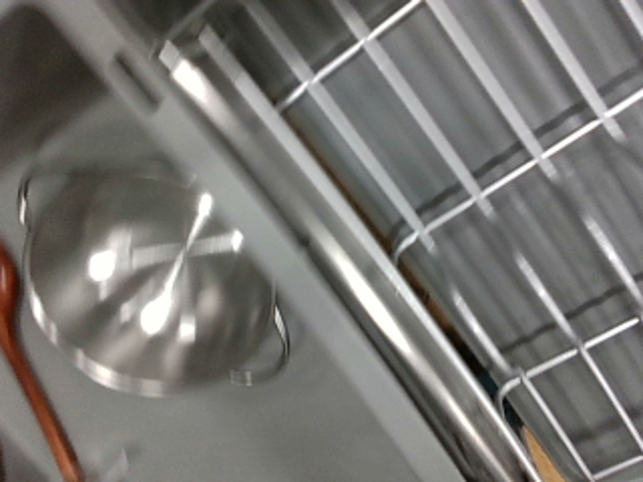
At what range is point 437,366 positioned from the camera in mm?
234

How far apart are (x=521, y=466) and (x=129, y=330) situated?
212mm

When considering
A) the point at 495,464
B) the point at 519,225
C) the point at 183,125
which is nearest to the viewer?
the point at 183,125

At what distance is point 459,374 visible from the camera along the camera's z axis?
265 mm

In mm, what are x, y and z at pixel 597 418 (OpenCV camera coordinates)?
(142, 96, 332)

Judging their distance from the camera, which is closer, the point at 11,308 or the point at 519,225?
the point at 519,225

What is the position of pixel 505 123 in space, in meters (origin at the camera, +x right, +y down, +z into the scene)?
(0.078, -0.052, 0.277)

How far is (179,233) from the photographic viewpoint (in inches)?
13.23

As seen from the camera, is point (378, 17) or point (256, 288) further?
point (256, 288)

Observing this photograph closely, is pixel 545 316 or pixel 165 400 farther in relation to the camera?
pixel 165 400

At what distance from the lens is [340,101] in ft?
0.918

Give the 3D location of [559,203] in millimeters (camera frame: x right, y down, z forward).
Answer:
(107, -17, 290)

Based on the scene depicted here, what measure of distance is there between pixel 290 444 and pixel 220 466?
0.050m

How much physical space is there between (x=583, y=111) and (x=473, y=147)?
49 millimetres

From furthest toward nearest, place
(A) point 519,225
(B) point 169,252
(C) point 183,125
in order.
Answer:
(B) point 169,252 → (A) point 519,225 → (C) point 183,125

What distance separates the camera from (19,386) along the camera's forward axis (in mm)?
386

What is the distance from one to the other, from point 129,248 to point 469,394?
0.645 ft

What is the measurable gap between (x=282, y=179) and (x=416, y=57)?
0.101 metres

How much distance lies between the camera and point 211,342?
0.340 metres

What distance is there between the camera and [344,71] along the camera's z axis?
27.4cm

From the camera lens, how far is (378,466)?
14.88 inches

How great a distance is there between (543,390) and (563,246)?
0.273 ft

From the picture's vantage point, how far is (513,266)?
0.304 m
